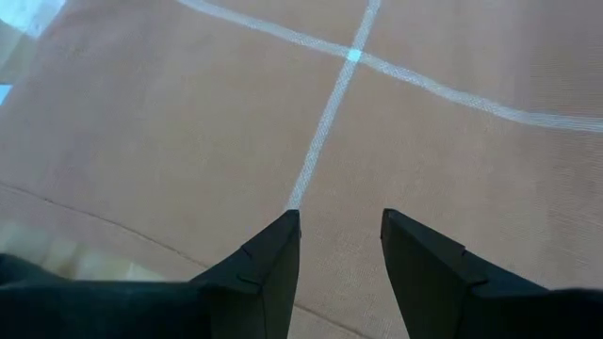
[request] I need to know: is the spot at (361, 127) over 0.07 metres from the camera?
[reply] yes
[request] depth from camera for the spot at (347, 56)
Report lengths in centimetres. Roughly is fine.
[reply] 17 centimetres
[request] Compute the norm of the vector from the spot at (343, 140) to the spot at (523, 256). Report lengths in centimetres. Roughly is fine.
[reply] 11 centimetres
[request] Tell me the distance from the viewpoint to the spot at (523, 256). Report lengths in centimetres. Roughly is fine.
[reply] 15 centimetres
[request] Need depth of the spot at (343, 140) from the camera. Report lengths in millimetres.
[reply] 166 millimetres
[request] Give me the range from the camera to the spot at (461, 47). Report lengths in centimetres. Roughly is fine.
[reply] 17 centimetres
